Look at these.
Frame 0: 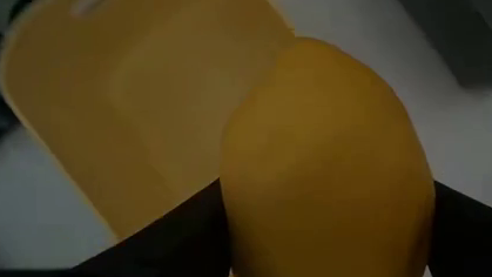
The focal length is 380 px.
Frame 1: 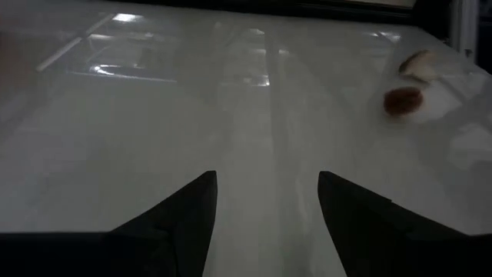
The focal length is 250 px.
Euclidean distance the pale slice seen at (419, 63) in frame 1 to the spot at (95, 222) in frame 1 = 0.298 metres
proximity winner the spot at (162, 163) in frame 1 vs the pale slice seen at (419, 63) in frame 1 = the spot at (162, 163) in frame 1
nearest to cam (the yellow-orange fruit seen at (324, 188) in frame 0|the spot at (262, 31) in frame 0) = the yellow-orange fruit seen at (324, 188) in frame 0
